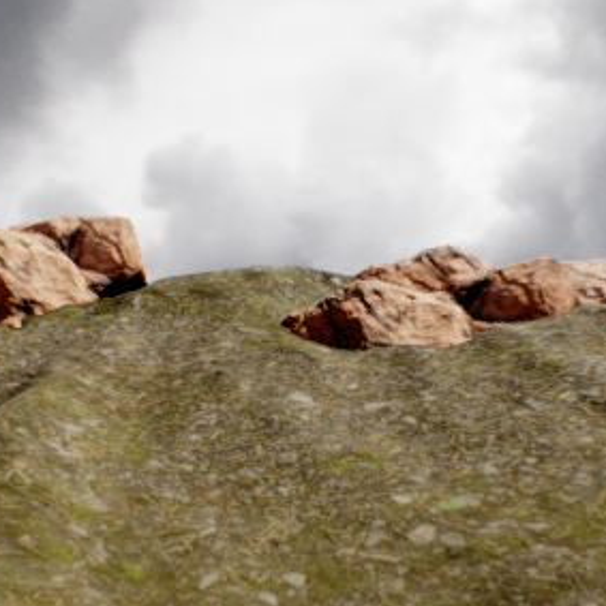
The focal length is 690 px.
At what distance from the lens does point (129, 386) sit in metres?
51.2

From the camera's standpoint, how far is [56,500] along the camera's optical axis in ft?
101

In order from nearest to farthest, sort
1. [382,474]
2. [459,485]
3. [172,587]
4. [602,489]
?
[172,587] → [602,489] → [459,485] → [382,474]

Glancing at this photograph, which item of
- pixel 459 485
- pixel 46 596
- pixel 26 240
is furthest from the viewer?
pixel 26 240

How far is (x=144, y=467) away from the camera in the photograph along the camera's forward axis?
120ft

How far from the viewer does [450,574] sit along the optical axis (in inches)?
975

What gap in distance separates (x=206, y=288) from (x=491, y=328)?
34562 mm

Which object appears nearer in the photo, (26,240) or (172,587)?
(172,587)

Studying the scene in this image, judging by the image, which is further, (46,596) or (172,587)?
(172,587)

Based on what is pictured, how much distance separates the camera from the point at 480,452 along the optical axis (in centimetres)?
3448

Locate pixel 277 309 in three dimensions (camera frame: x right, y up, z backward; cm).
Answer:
(-263, -115, -7178)

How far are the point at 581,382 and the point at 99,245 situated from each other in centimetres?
5807

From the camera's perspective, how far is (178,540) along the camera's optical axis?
29.7 metres

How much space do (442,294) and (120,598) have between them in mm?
44080

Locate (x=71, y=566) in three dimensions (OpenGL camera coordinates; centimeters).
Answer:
(-926, -1070, -2668)

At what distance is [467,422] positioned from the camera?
126ft

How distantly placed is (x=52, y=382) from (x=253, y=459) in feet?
64.6

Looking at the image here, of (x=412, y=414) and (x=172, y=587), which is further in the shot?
(x=412, y=414)

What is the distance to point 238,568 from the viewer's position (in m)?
27.3

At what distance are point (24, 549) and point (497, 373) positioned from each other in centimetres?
3018

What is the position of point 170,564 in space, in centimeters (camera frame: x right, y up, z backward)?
(-555, -1110, -2786)

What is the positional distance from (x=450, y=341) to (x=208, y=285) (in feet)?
112

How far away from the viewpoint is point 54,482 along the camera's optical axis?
3222cm
